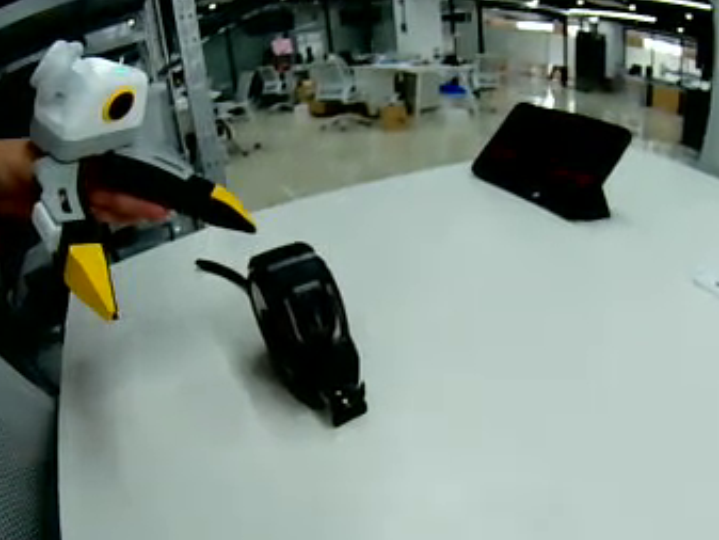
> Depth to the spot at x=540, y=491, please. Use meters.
about 0.200 meters
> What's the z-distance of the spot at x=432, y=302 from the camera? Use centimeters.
about 36.5 centimeters
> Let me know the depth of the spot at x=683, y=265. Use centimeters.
about 39.0 centimeters
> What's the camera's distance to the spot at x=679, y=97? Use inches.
about 162.9 inches
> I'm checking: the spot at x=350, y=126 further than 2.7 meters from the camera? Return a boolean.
true
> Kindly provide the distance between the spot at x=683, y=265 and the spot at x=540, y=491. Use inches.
about 13.3 inches
